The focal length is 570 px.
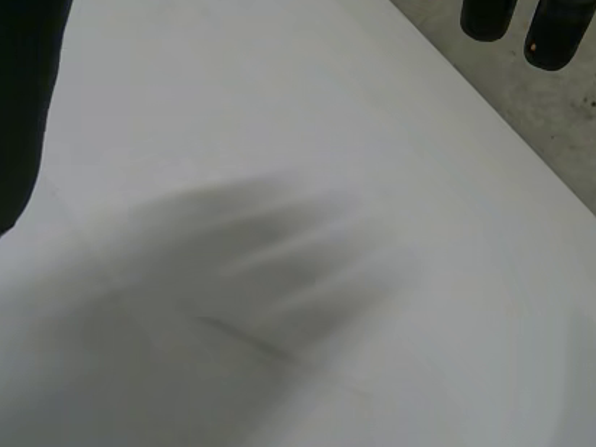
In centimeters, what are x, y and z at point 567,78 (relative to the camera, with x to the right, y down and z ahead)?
(28.6, -15.3, 58.9)

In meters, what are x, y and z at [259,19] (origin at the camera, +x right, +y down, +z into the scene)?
(-0.028, -0.149, 0.410)

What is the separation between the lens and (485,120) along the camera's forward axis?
0.583 metres

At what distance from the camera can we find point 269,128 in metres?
0.325

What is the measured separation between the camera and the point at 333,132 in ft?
1.196

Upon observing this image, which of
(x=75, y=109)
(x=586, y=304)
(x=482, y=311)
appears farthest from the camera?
(x=586, y=304)

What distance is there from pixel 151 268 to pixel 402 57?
1.368ft

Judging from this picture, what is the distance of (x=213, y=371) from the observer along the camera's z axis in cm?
20.3

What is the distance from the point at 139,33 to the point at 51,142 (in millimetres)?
111

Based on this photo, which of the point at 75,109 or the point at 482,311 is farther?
the point at 482,311

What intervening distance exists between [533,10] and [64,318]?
23.05 inches

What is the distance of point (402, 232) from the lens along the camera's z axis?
1.100 ft

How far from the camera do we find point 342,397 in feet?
0.751

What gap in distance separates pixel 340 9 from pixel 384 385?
0.399 m

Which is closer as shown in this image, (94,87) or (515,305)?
(94,87)

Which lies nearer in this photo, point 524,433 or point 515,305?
point 524,433

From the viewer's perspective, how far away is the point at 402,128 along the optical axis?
436 mm

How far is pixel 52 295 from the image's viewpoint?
0.611ft

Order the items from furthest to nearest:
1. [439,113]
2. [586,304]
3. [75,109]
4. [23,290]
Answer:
[439,113] → [586,304] → [75,109] → [23,290]

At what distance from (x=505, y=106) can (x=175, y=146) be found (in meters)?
0.479

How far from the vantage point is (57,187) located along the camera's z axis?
8.44 inches

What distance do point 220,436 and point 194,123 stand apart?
15.8 centimetres

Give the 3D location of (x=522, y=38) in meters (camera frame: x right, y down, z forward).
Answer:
(0.246, -0.203, 0.608)
